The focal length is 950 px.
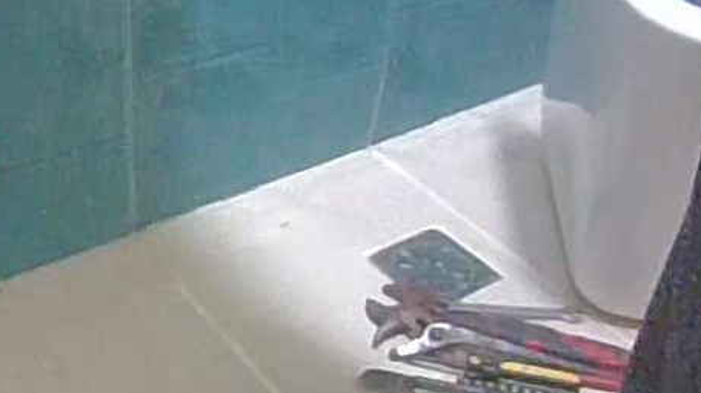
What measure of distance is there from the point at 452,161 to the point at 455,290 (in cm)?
22.2

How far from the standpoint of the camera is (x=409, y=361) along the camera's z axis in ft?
2.671

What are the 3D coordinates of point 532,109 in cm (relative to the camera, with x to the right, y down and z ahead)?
(22.9, -10.9, 121.0)

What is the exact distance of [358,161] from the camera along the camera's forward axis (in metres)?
1.075

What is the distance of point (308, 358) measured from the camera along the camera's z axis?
2.657 feet

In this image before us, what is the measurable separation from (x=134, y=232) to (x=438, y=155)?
37.1cm

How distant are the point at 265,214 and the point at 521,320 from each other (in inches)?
11.04

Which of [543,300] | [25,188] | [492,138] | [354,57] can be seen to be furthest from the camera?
[492,138]

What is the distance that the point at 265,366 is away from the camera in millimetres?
800

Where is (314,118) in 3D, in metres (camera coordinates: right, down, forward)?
(-0.040, -0.084, 1.031)

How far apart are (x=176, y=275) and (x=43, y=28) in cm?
26.0

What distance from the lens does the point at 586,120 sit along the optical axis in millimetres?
1097

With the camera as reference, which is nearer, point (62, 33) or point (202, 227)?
point (62, 33)

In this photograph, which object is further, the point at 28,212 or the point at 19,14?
the point at 28,212

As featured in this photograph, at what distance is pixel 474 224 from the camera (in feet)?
3.322

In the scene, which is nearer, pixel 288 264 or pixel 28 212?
pixel 28 212

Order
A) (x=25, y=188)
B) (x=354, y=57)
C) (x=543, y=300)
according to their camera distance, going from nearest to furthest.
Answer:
(x=25, y=188) → (x=543, y=300) → (x=354, y=57)

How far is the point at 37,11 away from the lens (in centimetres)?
75.8

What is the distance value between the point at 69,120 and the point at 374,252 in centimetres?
32.5

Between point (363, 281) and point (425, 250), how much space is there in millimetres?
89

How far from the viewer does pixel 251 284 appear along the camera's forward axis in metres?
0.897

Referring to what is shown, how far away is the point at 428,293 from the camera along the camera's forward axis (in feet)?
2.974

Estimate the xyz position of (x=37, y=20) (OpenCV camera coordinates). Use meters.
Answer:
(-0.255, -0.143, 0.764)
